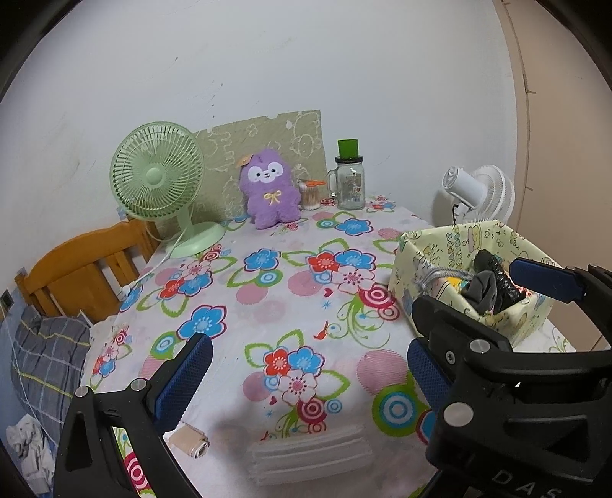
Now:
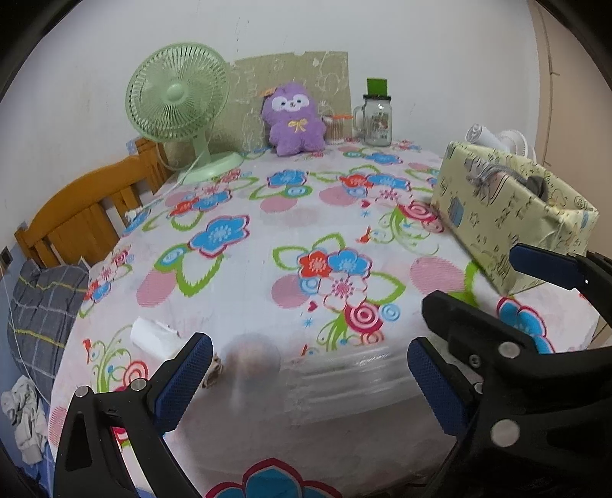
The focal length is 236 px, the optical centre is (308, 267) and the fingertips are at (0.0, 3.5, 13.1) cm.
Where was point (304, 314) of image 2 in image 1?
[267, 407]
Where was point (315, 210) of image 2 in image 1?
[282, 302]
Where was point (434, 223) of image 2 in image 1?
[390, 309]
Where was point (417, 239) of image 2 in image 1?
[369, 331]
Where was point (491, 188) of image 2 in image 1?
[433, 292]
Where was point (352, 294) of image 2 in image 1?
[304, 390]
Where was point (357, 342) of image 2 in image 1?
[305, 430]
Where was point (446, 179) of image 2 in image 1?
[399, 270]
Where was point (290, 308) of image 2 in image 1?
[256, 402]
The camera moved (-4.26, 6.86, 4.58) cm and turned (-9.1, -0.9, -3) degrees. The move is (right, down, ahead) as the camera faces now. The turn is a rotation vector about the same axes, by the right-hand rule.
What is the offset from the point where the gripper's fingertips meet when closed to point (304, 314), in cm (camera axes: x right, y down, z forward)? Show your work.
Match in image 1: (267, 407)
Lens distortion: too large to triangulate
Estimated depth ≈ 18.4 cm
Right of the camera = (x − centre x) × depth / focal length = (304 − 308) × 18.4 / 236 = -0.3 cm
Down from the camera = (y − centre y) × depth / focal length = (314 − 267) × 18.4 / 236 = 3.7 cm
From the fingertips = (right, down, depth) − fingertips = (-0.3, 3.7, 18.4) − (0.0, 3.5, 13.1) = (-0.3, 0.2, 5.3) cm
Would the fingertips close on that exact spot? no
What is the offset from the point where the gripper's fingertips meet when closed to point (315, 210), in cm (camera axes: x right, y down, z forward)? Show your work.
Match in image 1: (282, 302)
Lens distortion: small
Corrected for the turn = (282, 302) rotated by (9.1, 0.9, 3) degrees = (285, 263)
Shift in y = 263 − 210 = 53 px
Pixels from centre = 263 − 267 = -4 px
Depth = (focal length × move down − pixels from centre × move ahead) / shift = (236 × 6.86 − (-4) × 4.58) / 53 = (1618.96 − (-18.32)) / 53 = 1637.28 / 53 = 30.9 cm
Right of the camera = (x − centre x) × depth / focal length = (315 − 308) × 30.9 / 236 = 0.9 cm
Down from the camera = (y − centre y) × depth / focal length = (210 − 267) × 30.9 / 236 = -7.5 cm
From the fingertips = (right, down, depth) − fingertips = (0.9, -7.5, 30.9) − (0.0, 3.5, 13.1) = (0.9, -11.0, 17.8) cm
Would the fingertips close on that exact spot? no
